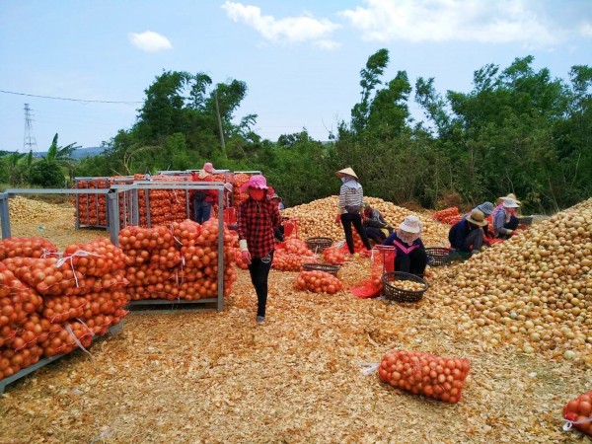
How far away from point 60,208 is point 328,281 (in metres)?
17.0

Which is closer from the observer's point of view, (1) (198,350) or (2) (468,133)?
(1) (198,350)

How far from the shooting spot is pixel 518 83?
955 inches

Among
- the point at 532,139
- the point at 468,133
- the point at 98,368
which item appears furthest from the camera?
the point at 468,133

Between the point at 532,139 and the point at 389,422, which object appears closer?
the point at 389,422

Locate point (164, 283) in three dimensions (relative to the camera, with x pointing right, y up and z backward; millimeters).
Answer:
(-1502, -703, -4961)

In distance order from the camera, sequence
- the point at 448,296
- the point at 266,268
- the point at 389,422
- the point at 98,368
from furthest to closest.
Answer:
the point at 448,296 > the point at 266,268 > the point at 98,368 > the point at 389,422

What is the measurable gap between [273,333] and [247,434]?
63.5 inches

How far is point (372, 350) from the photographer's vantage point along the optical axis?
4.38 metres

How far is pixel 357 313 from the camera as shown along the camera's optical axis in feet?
17.4

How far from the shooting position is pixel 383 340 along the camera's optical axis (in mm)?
4594

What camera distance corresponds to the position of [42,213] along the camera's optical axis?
17.2m

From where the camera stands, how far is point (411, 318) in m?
5.21

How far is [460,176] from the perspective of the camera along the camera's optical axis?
54.1 ft

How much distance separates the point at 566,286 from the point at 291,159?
16.1m

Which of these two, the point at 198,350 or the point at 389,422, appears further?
the point at 198,350

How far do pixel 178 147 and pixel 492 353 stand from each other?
90.5 feet

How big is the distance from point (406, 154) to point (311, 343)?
13631mm

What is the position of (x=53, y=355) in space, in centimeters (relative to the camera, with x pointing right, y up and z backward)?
(-204, -113, -367)

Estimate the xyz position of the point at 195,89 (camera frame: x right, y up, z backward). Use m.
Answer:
(-8.19, 10.85, -35.59)

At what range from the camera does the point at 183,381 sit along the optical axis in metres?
3.73

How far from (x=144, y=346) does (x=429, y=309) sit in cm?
339

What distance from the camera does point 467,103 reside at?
21.2 metres
